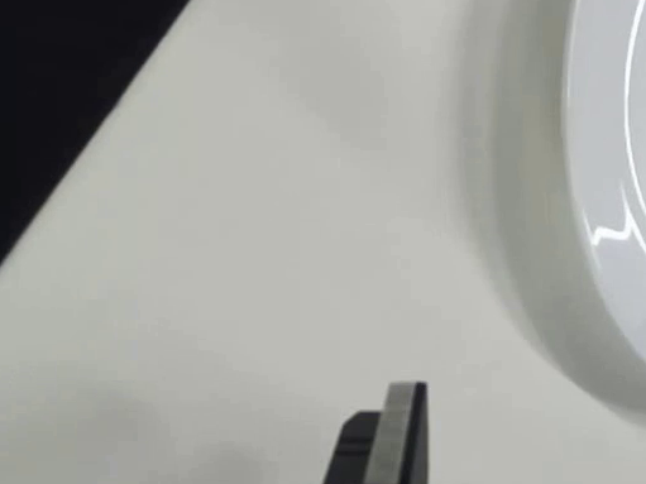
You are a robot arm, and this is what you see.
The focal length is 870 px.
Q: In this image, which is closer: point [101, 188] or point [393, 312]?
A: point [101, 188]
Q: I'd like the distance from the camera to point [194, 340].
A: 18.3 cm
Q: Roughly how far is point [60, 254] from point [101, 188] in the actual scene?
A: 1.4 cm
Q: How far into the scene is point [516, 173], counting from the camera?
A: 20.0 cm
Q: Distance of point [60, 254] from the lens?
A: 17.0 cm
